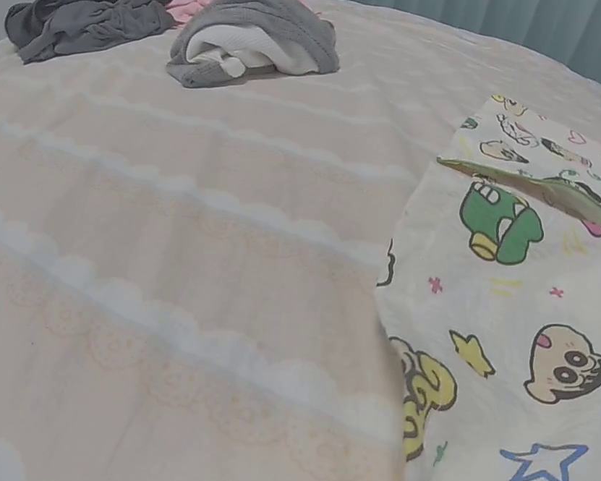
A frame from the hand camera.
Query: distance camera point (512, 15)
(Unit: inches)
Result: 49.1 in.
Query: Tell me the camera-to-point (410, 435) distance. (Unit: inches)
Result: 3.8 in.
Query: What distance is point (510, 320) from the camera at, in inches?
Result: 5.1 in.
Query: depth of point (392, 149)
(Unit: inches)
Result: 10.4 in.
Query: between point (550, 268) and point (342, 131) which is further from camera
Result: Point (342, 131).
